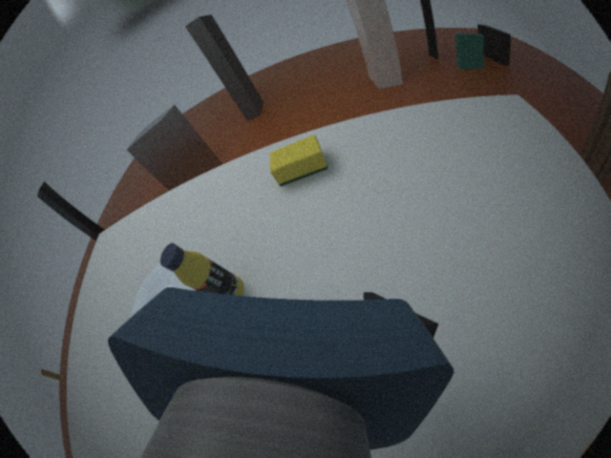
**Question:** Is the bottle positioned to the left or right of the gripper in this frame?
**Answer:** left

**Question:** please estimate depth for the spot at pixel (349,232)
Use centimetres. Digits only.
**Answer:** 29.5

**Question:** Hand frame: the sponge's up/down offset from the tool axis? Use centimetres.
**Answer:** 9.6 up

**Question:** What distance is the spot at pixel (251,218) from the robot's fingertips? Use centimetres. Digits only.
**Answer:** 27.0

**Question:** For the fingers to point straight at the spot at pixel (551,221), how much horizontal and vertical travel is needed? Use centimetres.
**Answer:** 35.7 to the right, then 3.7 up

